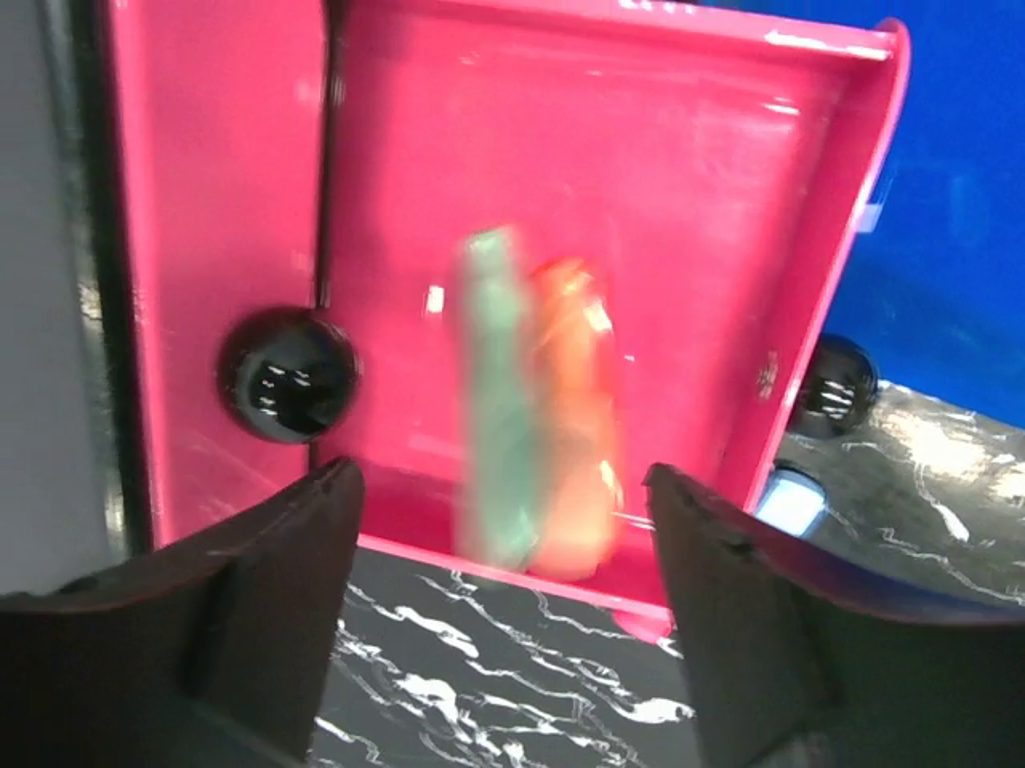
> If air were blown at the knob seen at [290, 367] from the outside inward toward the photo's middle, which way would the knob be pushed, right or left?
right
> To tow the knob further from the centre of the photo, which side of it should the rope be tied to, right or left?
left
